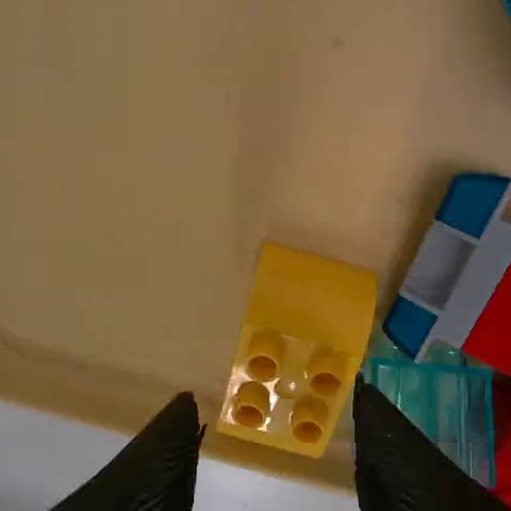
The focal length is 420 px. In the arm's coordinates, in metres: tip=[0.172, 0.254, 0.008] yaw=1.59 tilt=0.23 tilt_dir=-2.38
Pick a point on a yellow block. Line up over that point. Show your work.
Yellow block: at (300, 347)
Spot straight below the gripper: (285, 373)
Error right in the picture ≈ 0.004 m
Error up in the picture ≈ 0.008 m
Picture right, in the arm's axes = (cos(yaw), sin(yaw)) = (cos(1.59), sin(1.59)) = (-0.019, 1.000)
Picture up, in the arm's axes = (-sin(yaw), cos(yaw)) = (-1.000, -0.019)
Move = error right × picture right + error up × picture up = 0.004 × (-0.019, 1.000) + 0.008 × (-1.000, -0.019) = (-0.008, 0.004) m
Target = tip + move = (0.172, 0.254) + (-0.008, 0.004) = (0.164, 0.258) m
Length of the move = √((-0.008)² + 0.004²) = 0.009 m
Lined up already (within 0.02 m)? 0.009 < 0.02, so yes
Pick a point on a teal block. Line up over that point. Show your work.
Teal block: at (435, 410)
Spot straight below the gripper: (285, 373)
Error right in the picture ≈ 0.041 m
Error up in the picture ≈ -0.014 m
Picture right, in the arm's axes = (cos(yaw), sin(yaw)) = (cos(1.59), sin(1.59)) = (-0.019, 1.000)
Picture up, in the arm's axes = (-sin(yaw), cos(yaw)) = (-1.000, -0.019)
Move = error right × picture right + error up × picture up = 0.041 × (-0.019, 1.000) + (-0.014) × (-1.000, -0.019) = (0.013, 0.041) m
Target = tip + move = (0.172, 0.254) + (0.013, 0.041) = (0.185, 0.295) m
Length of the move = √(0.013² + 0.041²) = 0.043 m
Lined up already (within 0.02 m)? 0.043 ≥ 0.02, so no
